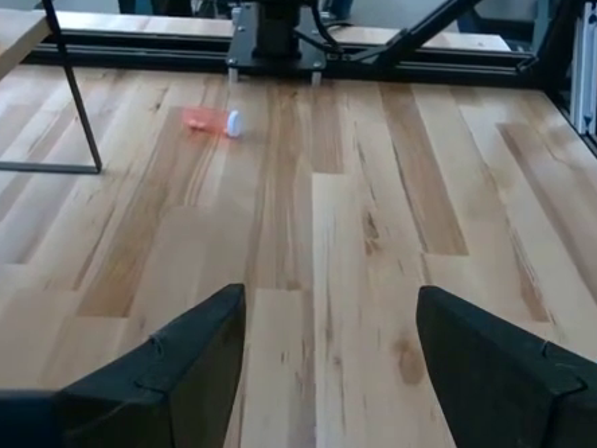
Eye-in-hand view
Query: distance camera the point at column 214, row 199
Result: 39.9 centimetres
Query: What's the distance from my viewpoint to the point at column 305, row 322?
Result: 31.1 centimetres
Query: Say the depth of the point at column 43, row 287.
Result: 32.2 centimetres
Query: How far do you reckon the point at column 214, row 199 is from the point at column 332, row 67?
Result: 27.7 centimetres
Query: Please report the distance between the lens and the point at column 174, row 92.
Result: 53.8 centimetres
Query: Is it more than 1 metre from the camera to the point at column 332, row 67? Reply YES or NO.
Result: NO
